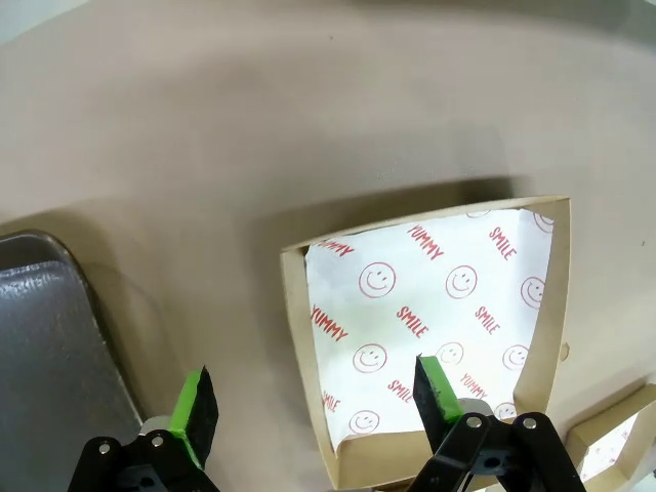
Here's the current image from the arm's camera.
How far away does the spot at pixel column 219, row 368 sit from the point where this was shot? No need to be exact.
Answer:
18 cm
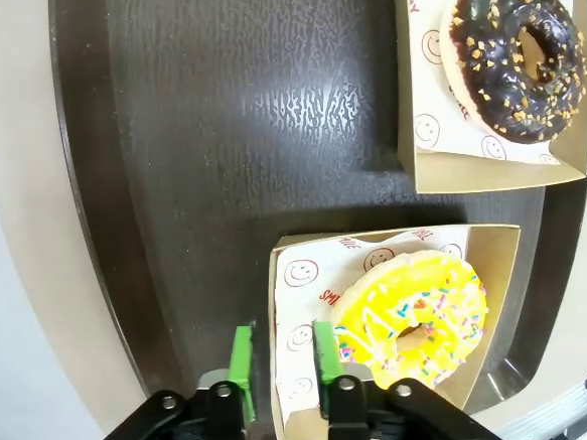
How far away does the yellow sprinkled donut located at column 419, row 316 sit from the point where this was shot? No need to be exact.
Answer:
18 cm
